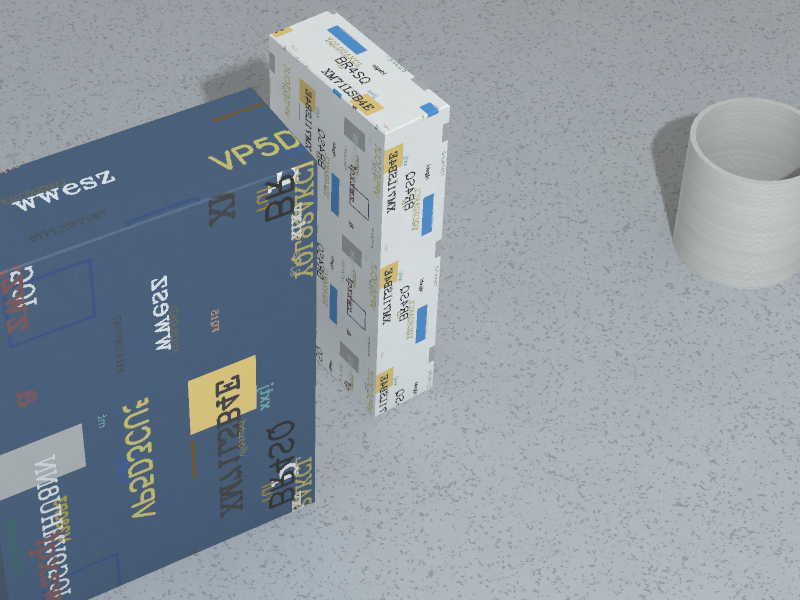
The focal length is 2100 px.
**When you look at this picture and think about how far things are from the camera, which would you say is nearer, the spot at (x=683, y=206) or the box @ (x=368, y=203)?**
the box @ (x=368, y=203)

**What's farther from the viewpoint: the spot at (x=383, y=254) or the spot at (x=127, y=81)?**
the spot at (x=127, y=81)

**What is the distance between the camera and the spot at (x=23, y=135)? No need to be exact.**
approximately 125 centimeters

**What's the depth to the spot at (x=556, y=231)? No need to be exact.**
approximately 121 centimeters

